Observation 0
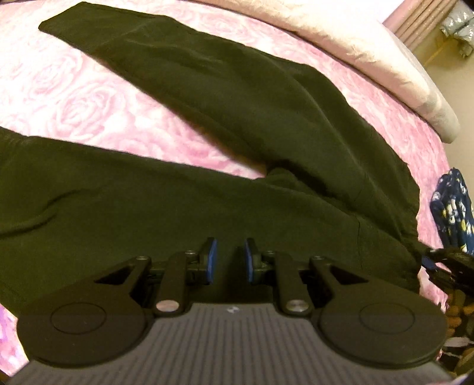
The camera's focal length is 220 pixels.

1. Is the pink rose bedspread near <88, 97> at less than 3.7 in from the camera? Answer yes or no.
no
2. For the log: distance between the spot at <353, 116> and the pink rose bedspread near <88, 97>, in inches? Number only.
14.0
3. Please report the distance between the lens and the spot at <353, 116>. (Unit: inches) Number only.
11.4
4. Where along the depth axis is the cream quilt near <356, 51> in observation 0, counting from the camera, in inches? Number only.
16.0
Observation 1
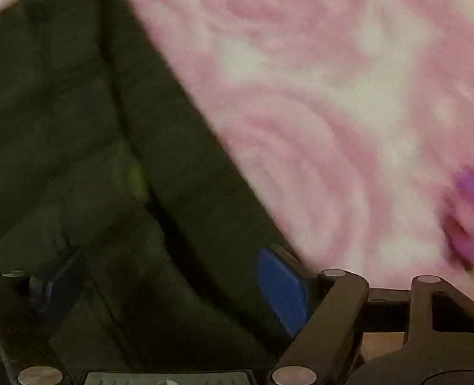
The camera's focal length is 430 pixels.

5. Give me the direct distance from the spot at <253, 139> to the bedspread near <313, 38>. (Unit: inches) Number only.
2.5
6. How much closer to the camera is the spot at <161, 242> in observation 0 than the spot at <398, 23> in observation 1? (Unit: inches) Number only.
1.7
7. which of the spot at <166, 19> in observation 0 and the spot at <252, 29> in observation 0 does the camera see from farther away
spot at <252, 29> in observation 0
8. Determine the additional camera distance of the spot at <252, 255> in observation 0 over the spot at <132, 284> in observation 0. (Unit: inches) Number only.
1.7
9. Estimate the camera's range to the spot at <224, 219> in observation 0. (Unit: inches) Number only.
6.9
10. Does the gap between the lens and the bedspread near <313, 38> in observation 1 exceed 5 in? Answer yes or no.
yes
